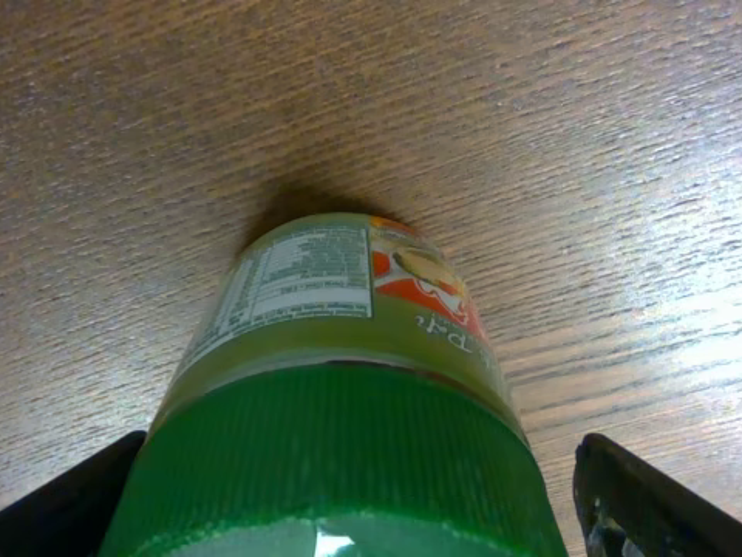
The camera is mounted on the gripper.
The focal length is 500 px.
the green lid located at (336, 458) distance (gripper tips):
1.5 inches.
